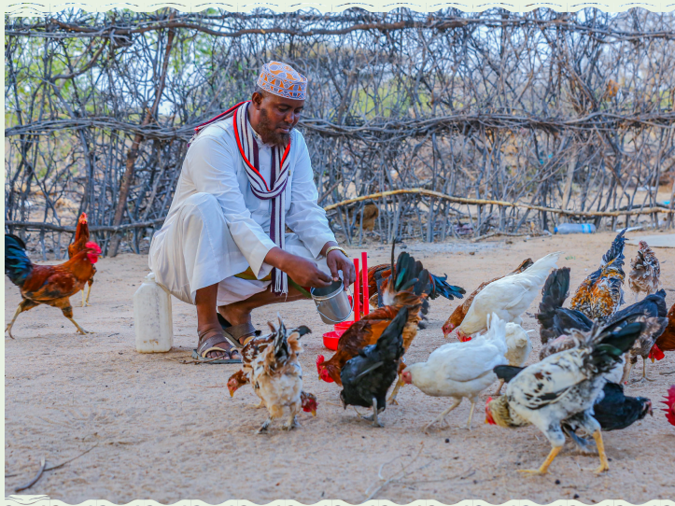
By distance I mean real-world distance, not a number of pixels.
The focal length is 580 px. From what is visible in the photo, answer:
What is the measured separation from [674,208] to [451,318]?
709cm

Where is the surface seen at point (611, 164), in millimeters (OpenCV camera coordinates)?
(4435, -1430, 9363)

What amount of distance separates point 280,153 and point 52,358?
204 cm

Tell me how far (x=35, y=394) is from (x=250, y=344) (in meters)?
1.25

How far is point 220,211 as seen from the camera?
368 cm

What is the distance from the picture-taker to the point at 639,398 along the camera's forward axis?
2421mm

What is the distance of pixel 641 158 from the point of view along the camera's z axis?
368 inches

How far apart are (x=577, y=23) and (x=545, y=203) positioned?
2.78 meters

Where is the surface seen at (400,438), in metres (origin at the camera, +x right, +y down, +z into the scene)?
(0.28, 0.82, 2.57)

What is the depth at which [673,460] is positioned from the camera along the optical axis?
90.4 inches

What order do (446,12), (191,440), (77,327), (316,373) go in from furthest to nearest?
(446,12) > (77,327) > (316,373) > (191,440)

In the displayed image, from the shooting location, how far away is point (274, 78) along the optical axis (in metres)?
3.62

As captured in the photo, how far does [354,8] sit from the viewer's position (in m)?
8.24

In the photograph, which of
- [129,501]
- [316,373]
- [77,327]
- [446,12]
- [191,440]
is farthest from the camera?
[446,12]

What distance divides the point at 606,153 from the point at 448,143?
260 centimetres

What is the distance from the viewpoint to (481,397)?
126 inches

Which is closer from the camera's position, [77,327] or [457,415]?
[457,415]

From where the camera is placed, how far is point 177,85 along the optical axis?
819 cm

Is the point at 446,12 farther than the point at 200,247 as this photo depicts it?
Yes

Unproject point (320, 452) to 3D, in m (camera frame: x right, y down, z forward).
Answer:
(-0.07, 0.83, 2.41)

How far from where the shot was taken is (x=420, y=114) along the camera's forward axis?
8.79 m

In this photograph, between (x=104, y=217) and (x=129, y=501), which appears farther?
(x=104, y=217)

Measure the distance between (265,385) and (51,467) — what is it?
2.91 feet
